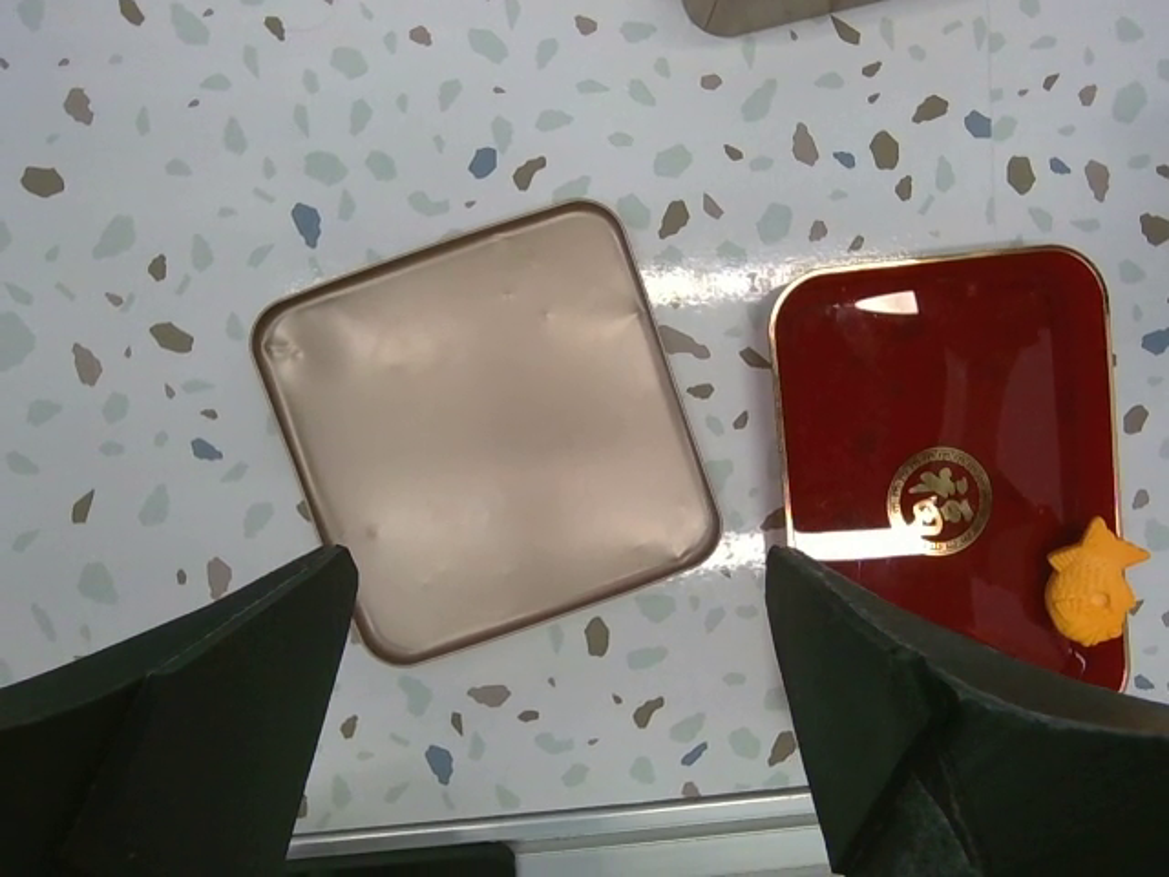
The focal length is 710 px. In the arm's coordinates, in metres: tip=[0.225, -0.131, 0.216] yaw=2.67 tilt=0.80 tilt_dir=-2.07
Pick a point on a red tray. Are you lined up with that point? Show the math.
Red tray: at (963, 364)
Where the gripper would land, going straight down: (560, 477)
Offset right in the picture ≈ 0.202 m
Offset up in the picture ≈ 0.058 m
Picture right, in the arm's axes = (cos(yaw), sin(yaw)) = (cos(2.67), sin(2.67)) = (-0.891, 0.454)
Picture up, in the arm's axes = (-sin(yaw), cos(yaw)) = (-0.454, -0.891)
Move = offset right × picture right + offset up × picture up = 0.202 × (-0.891, 0.454) + 0.058 × (-0.454, -0.891) = (-0.206, 0.040) m
Goal = tip + move = (0.225, -0.131) + (-0.206, 0.040) = (0.019, -0.091) m
Length of the move = √((-0.206)² + 0.040²) = 0.210 m
Lined up (within 0.02 m)? 0.210 ≥ 0.02, so no
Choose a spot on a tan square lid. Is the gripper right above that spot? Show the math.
Tan square lid: at (472, 393)
Where the gripper would land, going straight down: (560, 477)
Offset right in the picture ≈ -0.042 m
Offset up in the picture ≈ 0.041 m
Picture right, in the arm's axes = (cos(yaw), sin(yaw)) = (cos(2.67), sin(2.67)) = (-0.891, 0.454)
Picture up, in the arm's axes = (-sin(yaw), cos(yaw)) = (-0.454, -0.891)
Move = offset right × picture right + offset up × picture up = -0.042 × (-0.891, 0.454) + 0.041 × (-0.454, -0.891) = (0.019, -0.056) m
Goal = tip + move = (0.225, -0.131) + (0.019, -0.056) = (0.244, -0.187) m
Length of the move = √(0.019² + (-0.056)²) = 0.059 m
Lined up (within 0.02 m)? 0.059 ≥ 0.02, so no
